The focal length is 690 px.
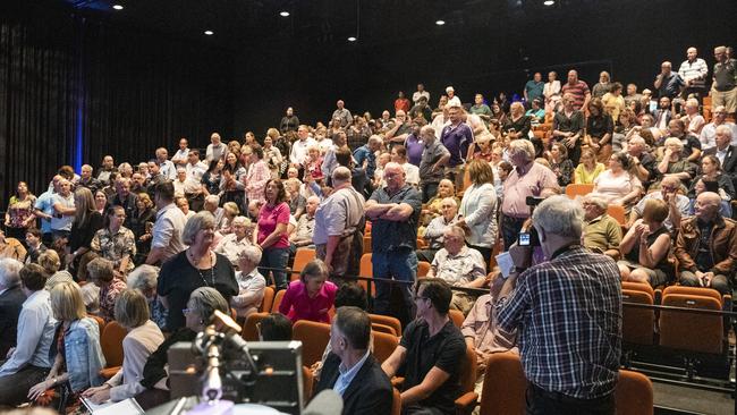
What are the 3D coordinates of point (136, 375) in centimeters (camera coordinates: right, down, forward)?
(-120, 87, 360)

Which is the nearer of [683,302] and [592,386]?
[592,386]

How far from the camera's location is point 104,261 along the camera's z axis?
5035 mm

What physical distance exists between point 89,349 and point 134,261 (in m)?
2.97

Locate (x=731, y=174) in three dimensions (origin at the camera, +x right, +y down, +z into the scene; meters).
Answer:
(3.97, -0.37, 7.58)

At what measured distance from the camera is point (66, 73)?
14375mm

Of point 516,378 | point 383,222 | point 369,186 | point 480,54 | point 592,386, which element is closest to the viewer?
point 592,386

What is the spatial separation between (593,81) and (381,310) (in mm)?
11860

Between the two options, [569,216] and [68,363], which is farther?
[68,363]

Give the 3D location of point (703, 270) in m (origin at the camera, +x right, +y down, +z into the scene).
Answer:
(2.55, 0.48, 5.29)

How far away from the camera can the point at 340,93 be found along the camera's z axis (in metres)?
18.5

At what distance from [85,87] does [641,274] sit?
13.0 m

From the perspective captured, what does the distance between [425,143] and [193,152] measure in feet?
15.0

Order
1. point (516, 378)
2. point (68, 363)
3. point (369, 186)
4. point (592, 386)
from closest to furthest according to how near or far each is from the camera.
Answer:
point (592, 386)
point (516, 378)
point (68, 363)
point (369, 186)

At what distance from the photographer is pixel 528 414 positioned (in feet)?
8.31

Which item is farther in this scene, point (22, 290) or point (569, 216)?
point (22, 290)

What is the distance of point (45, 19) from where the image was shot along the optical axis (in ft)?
45.4

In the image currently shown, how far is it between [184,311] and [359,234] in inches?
67.5

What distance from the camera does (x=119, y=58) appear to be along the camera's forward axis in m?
15.3

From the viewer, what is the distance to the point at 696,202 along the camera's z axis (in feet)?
18.1

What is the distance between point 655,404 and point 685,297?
30.2 inches

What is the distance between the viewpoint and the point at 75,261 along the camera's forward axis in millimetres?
6742

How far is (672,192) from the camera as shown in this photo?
5711 millimetres
